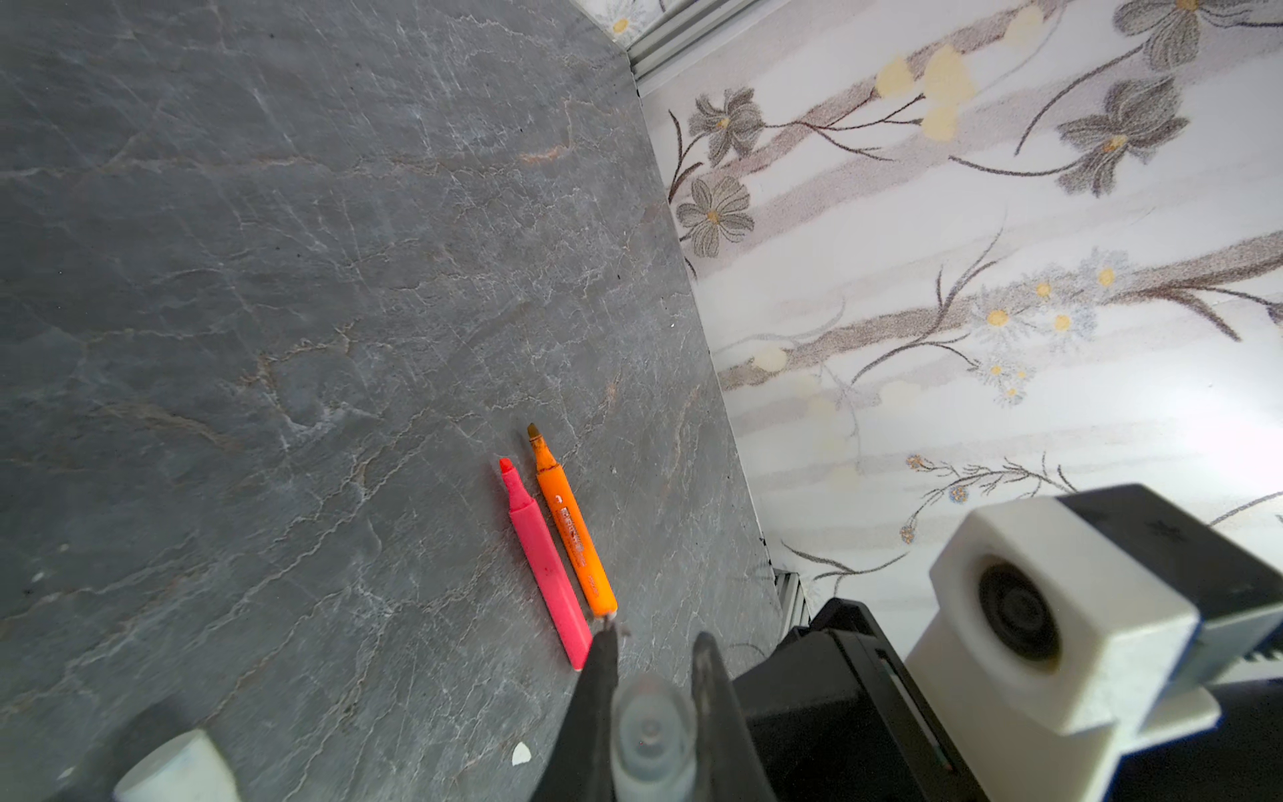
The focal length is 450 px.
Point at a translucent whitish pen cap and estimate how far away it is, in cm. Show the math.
Pixel: (652, 711)
Edge pixels: (611, 737), (695, 737)
Size in pixels = 695 - 611 = 84 px
Physical size ~ 1.2 cm
Distance = focal length * physical size / size in pixels = 450 * 1.2 / 84 = 6.4 cm
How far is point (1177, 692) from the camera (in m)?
0.08
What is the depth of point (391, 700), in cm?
16.7
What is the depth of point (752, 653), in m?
0.48
